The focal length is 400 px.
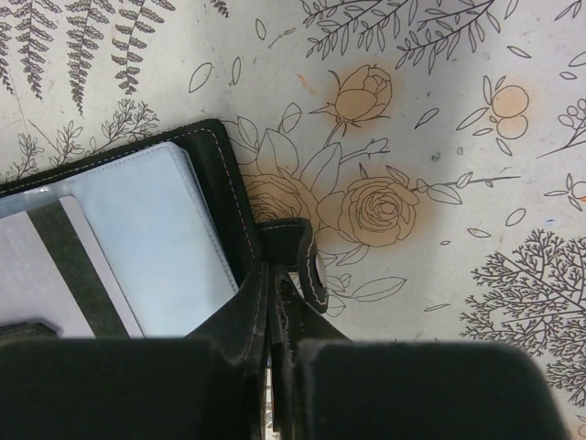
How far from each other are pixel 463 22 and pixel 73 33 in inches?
5.14

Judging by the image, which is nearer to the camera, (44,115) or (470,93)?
(470,93)

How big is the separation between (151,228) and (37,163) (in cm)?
6.0

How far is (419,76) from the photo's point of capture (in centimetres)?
12.6

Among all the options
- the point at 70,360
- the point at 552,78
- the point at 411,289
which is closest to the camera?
the point at 70,360

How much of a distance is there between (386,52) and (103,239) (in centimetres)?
12.2

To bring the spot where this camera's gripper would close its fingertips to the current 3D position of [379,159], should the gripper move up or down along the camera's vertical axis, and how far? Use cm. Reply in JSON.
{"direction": "up", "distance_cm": 4.0}

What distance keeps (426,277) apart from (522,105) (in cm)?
6.4

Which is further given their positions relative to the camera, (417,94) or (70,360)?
(417,94)

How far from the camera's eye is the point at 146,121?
0.472 ft

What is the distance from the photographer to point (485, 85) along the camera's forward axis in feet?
0.407

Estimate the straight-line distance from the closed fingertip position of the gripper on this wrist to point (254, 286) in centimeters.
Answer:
3.3

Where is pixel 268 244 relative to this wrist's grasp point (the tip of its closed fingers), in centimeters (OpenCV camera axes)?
(0.0, -1.1, 0.0)

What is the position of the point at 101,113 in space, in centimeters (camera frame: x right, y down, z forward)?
(-7.3, -4.0, 14.6)

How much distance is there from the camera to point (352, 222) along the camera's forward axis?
144 mm

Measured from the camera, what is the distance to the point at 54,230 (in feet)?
0.496

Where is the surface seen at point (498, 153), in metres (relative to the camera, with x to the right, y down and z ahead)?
(0.065, -0.021, 0.130)

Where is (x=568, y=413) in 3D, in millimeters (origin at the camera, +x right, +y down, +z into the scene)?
(106, 75, 155)

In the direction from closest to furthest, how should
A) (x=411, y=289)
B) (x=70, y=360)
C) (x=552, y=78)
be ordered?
(x=70, y=360) < (x=552, y=78) < (x=411, y=289)

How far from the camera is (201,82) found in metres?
0.137

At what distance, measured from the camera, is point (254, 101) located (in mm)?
136

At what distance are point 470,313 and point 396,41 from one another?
99 millimetres

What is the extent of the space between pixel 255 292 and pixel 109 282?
8.0cm

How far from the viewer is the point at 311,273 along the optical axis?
147 mm

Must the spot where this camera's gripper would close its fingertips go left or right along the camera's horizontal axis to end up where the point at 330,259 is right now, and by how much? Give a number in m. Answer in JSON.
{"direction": "right", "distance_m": 0.023}

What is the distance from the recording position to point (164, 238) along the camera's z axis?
0.147 meters
